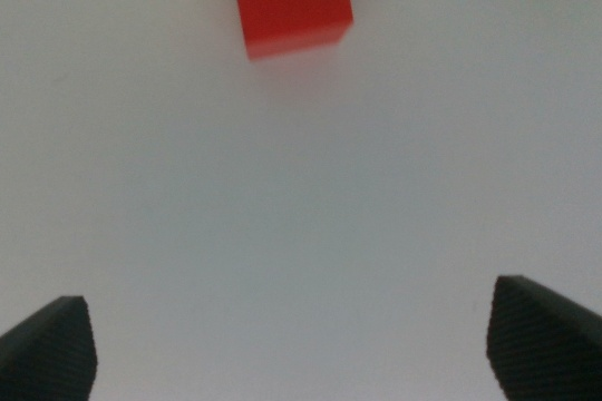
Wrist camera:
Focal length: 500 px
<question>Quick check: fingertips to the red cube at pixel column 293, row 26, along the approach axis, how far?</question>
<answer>about 139 mm</answer>
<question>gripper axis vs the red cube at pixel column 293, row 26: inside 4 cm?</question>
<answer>no</answer>
